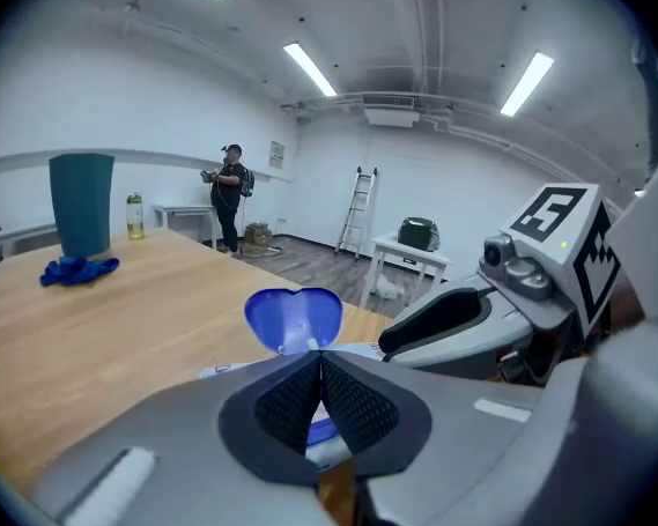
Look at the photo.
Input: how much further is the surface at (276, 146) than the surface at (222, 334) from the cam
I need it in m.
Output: 3.14 metres
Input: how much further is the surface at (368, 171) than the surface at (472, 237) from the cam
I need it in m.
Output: 0.56 metres
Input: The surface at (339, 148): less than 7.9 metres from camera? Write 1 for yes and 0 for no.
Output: 1
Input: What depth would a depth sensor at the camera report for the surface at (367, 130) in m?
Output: 3.20 metres
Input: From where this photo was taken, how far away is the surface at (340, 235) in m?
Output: 3.65 metres
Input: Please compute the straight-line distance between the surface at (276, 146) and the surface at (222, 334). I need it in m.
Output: 4.24 metres
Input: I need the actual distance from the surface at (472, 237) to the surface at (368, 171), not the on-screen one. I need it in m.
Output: 2.43 metres
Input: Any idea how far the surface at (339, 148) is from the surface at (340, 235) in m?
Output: 1.98 metres
